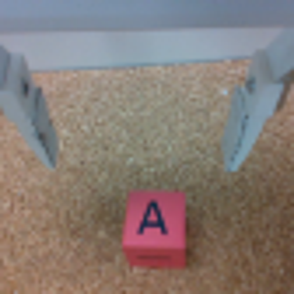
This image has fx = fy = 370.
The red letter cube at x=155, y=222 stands 0.035m high.
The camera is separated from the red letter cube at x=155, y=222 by 0.208m.
